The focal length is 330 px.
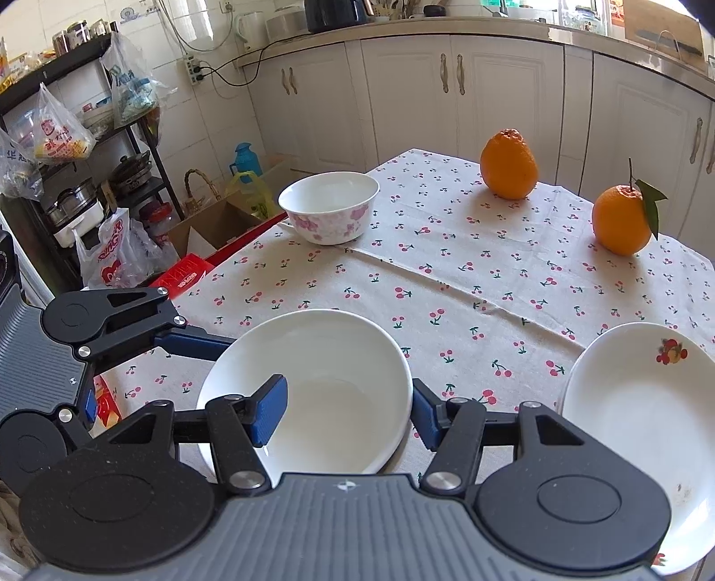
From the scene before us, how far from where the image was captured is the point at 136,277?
1.012m

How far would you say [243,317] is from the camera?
0.313 metres

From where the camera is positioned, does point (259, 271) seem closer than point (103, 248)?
Yes

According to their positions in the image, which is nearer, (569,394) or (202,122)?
(569,394)

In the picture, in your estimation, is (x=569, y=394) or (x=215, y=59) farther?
(x=215, y=59)

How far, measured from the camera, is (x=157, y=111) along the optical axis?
3.246ft

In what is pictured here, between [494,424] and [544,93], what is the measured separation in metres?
1.048

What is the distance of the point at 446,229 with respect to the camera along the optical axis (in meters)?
0.364

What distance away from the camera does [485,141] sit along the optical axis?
3.126ft

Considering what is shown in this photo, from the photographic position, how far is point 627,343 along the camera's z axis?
0.179 m

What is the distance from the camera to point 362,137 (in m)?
1.317

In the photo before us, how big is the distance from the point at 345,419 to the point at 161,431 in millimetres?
103

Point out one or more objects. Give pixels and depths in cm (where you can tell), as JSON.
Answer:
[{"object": "white bowl", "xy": [312, 393], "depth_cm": 17.2}, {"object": "small pink-flowered bowl", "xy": [330, 205]}]

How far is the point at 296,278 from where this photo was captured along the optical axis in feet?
1.126

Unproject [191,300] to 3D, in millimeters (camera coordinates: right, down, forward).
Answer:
(-173, -7, 346)

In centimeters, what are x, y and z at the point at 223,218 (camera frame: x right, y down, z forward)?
(-42.6, -30.6, 108.1)

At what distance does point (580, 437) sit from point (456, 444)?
1.38 inches

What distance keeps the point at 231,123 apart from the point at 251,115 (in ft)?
0.442
